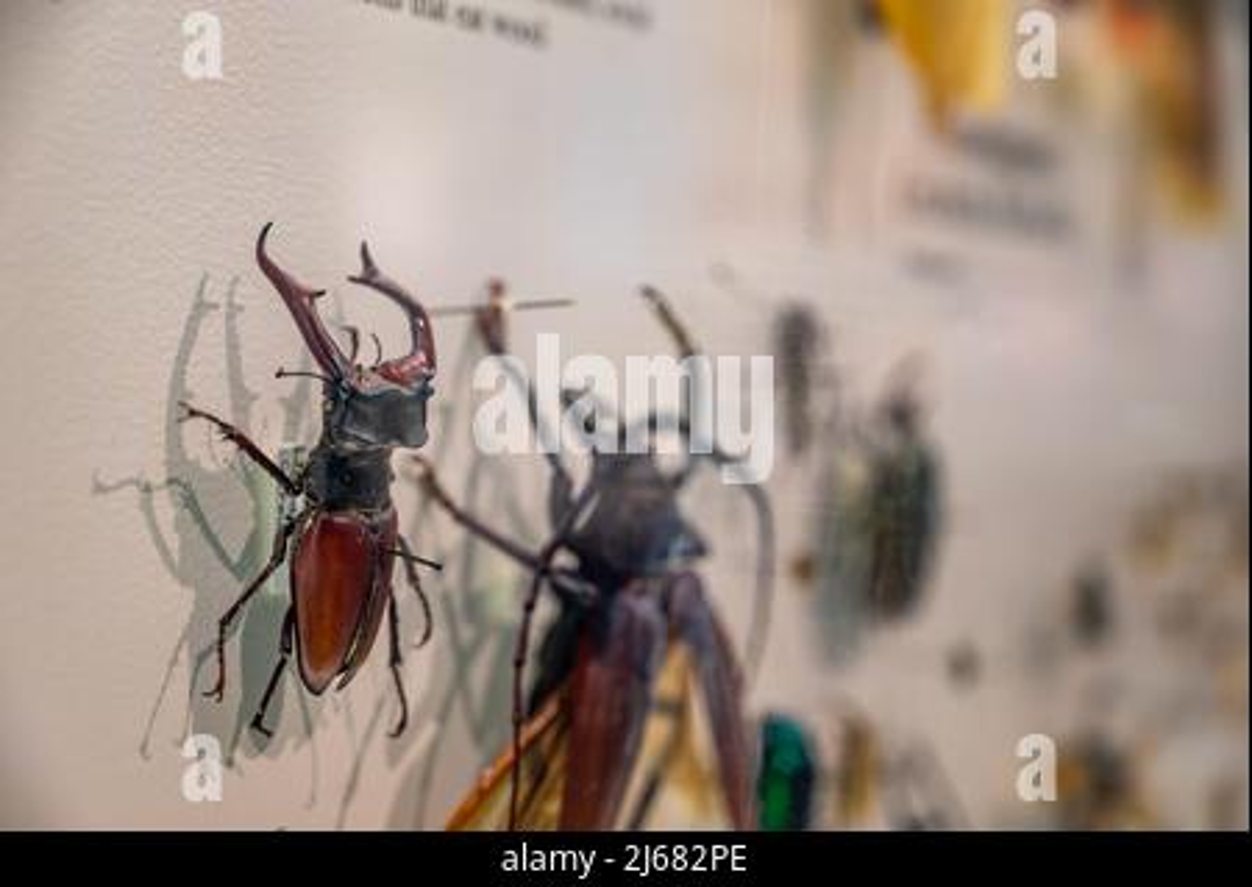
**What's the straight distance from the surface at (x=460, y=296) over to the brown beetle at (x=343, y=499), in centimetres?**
3.8 centimetres

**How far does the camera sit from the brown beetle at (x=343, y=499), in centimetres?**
33.9 centimetres

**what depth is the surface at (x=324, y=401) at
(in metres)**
0.336 metres

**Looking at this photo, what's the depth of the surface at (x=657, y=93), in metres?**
0.389 metres

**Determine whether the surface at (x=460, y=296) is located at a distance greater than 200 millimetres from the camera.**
yes

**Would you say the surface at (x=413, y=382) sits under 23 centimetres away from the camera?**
no

